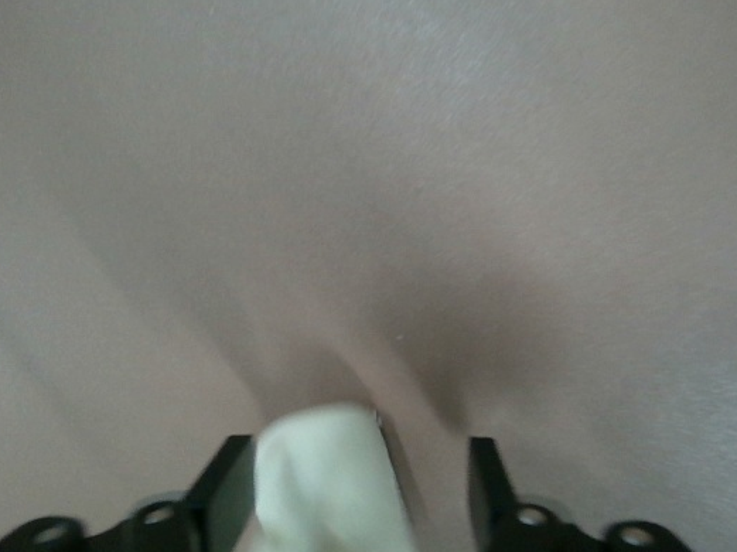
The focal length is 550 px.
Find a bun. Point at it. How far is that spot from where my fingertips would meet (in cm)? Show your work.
Where the fingertips would meet: pixel (359, 482), depth ≈ 16.4 cm
Bun: pixel (334, 508), depth ≈ 15.7 cm
Forward = object depth - fingertip depth = 15.7 - 16.4 = -0.7 cm
Right of the fingertips ≈ -0.7 cm
Down from the fingertips ≈ 0.5 cm
Straight-line distance = sqrt(forward^2 + right^2 + down^2) = sqrt((-0.7)^2 + (-0.7)^2 + 0.5^2) = 1.1 cm
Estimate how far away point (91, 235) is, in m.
0.203
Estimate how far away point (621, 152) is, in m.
0.153
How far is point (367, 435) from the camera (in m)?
0.169
